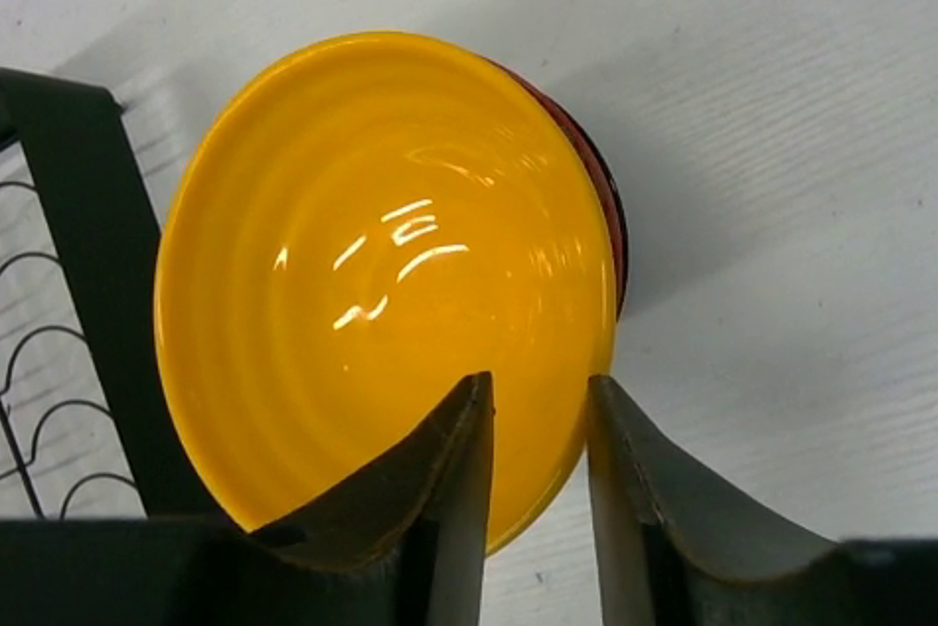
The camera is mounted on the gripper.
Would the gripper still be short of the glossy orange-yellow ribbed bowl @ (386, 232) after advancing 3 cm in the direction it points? yes
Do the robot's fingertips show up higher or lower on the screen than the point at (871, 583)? higher
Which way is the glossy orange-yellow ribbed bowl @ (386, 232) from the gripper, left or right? left
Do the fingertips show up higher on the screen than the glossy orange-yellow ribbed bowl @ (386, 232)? no
